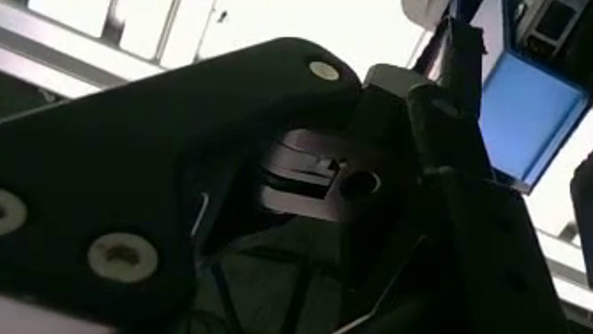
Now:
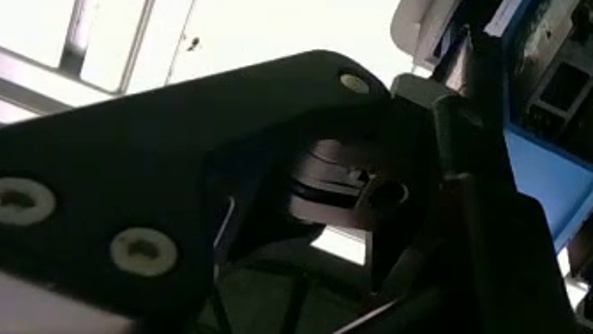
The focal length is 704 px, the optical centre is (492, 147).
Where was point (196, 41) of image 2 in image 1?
[225, 14]
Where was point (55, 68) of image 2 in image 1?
[98, 38]
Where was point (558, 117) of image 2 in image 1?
[550, 45]
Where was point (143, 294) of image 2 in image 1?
on the gripper
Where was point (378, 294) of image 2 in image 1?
on the gripper
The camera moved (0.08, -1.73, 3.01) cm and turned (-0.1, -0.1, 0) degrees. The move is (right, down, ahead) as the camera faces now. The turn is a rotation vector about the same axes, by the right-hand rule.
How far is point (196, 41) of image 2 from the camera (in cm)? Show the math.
In image 1: (225, 14)
Lens distortion: small
With the camera's turn undone = (225, 14) rotated by (0.1, 0.1, 0) degrees = (226, 13)
Parallax in x = 226 − 196 = 30 px
Pixels from centre = 226 − 492 = -266 px
Depth = (focal length × move right − pixels from centre × move ahead) / parallax = (704 × 0.08 − (-266) × 3.01) / 30 = (56.32 − (-800.66)) / 30 = 856.98 / 30 = 28.6 cm
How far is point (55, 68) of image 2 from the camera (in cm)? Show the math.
In image 1: (98, 38)
Lens distortion: too large to triangulate
Estimated depth ≈ 28.3 cm
